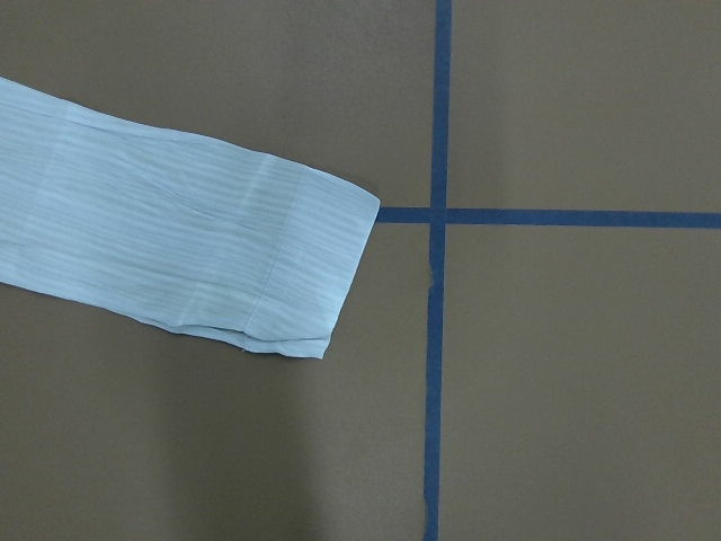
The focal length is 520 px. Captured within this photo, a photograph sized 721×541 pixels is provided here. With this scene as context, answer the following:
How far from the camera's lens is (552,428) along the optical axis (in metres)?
0.332

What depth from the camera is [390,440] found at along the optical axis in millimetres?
331

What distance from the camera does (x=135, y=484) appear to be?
329 millimetres

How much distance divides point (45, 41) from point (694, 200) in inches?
16.49

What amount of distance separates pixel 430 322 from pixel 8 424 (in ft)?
0.897

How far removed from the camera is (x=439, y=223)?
328 millimetres

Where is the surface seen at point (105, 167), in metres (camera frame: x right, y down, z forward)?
(-0.159, -0.063, 0.323)

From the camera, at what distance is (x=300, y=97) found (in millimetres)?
325

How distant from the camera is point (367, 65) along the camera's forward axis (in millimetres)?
325

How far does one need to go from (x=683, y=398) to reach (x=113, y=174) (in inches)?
15.24

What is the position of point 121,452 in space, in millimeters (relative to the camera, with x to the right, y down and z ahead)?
(-152, 116, 328)

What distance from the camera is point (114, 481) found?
328 millimetres

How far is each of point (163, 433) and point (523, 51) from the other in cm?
32.9

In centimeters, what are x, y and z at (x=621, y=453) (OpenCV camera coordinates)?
(16.6, 11.8, 33.3)

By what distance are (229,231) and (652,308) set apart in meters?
0.272

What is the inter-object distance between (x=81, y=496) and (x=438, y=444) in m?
0.228

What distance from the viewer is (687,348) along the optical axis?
332 mm

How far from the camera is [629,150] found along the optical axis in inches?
12.92
